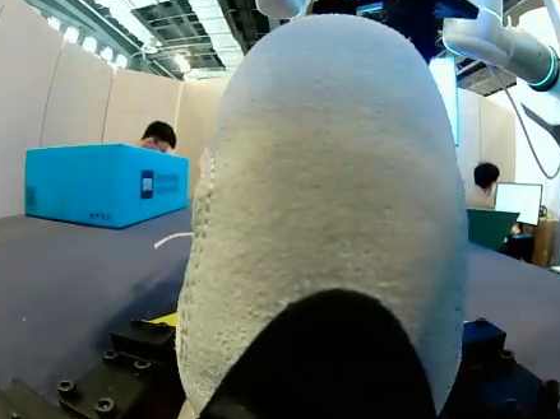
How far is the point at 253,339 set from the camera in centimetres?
5.8

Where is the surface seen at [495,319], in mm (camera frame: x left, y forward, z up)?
(-165, 148, -89)

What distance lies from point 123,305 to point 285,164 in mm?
177

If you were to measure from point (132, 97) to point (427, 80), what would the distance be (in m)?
2.814

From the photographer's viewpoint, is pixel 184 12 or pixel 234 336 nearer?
pixel 234 336

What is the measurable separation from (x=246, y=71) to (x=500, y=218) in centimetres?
104.9

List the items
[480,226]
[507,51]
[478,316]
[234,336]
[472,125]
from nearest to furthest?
[234,336] < [478,316] < [507,51] < [480,226] < [472,125]

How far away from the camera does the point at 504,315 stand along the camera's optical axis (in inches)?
5.95

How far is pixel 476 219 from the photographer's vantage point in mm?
745

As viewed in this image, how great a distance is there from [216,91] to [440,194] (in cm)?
277.1

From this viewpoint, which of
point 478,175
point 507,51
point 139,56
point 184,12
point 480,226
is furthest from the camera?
point 139,56

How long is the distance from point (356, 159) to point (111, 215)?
451mm

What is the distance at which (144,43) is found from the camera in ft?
14.253

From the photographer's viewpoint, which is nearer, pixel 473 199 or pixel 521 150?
pixel 473 199

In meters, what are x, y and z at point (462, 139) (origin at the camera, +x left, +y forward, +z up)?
(-1.586, 1.919, 0.621)

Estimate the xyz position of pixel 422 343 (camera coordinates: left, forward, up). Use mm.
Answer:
(-34, 53, -33)

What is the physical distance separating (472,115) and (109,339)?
9.069 ft

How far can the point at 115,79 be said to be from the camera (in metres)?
2.037

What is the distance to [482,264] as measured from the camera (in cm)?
29.2

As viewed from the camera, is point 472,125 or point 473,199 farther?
point 472,125

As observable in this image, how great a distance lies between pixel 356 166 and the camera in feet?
0.193

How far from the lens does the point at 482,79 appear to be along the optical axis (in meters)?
2.795

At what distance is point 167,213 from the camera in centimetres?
60.8
